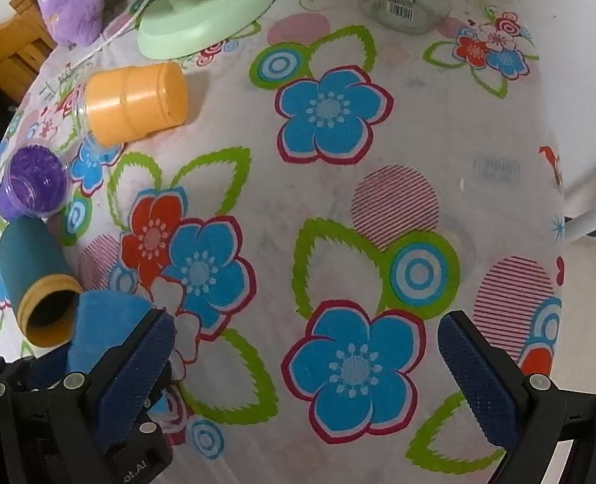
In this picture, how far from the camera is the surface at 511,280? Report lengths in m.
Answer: 0.16 m
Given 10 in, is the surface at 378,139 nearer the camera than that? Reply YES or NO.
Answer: YES
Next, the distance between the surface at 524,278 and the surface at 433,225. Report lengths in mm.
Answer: 70 mm
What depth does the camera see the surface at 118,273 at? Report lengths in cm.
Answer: 22 cm
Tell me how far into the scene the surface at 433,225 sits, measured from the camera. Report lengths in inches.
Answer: 7 in
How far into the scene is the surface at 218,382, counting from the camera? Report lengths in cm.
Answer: 18 cm
